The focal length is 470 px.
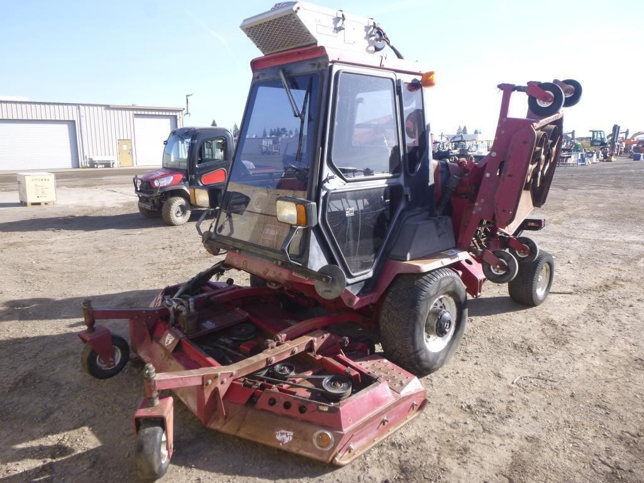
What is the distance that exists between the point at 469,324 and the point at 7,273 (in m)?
6.49

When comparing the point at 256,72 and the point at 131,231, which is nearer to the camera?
the point at 256,72

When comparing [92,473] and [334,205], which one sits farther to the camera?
[334,205]

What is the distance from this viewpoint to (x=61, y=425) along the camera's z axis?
3229mm

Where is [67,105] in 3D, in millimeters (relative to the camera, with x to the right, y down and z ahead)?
(-17143, -9175, 31531)

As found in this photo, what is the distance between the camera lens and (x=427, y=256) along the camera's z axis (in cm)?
387

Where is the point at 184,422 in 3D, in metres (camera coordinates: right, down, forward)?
(-0.96, 1.26, 3.26)

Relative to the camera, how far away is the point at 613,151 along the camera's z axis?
4006 centimetres

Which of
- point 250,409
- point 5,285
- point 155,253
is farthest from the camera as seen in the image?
point 155,253

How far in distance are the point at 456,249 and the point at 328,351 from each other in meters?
1.62

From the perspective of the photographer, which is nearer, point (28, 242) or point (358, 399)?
point (358, 399)

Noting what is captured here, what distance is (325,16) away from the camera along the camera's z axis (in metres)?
3.34

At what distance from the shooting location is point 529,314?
5.24m

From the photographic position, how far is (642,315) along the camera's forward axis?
5145mm

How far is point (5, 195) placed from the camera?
16.5 metres

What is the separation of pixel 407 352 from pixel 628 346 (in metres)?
2.42

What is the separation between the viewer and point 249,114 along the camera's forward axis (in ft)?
12.9

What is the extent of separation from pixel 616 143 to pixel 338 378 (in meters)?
48.2

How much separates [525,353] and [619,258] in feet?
14.3

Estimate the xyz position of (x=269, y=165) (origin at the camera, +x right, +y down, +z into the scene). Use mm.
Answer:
(-412, -600, 3674)

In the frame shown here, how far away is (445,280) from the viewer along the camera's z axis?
377 cm

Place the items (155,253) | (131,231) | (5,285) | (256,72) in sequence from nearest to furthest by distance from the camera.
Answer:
1. (256,72)
2. (5,285)
3. (155,253)
4. (131,231)

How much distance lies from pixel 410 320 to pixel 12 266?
6.63 meters
